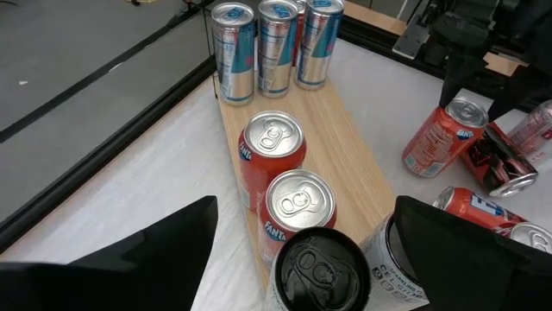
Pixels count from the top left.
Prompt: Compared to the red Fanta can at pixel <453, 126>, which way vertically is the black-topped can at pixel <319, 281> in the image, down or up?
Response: Down.

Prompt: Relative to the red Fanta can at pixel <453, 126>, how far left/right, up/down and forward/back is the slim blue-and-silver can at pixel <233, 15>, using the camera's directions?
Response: Left: 27.9 centimeters / up: 13.1 centimeters / back: 2.0 centimeters.

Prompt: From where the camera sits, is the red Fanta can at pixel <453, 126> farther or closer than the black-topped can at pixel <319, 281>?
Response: Farther.

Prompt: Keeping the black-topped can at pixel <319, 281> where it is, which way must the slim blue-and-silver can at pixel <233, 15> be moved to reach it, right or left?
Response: Right.

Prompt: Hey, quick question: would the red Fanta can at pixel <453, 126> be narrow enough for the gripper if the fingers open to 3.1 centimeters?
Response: No.

